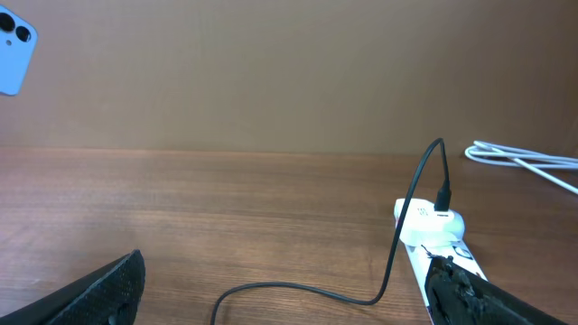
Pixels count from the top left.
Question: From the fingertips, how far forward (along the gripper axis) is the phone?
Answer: 19.6 centimetres

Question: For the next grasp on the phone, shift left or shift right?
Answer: left

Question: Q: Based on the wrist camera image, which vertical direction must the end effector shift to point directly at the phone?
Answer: up

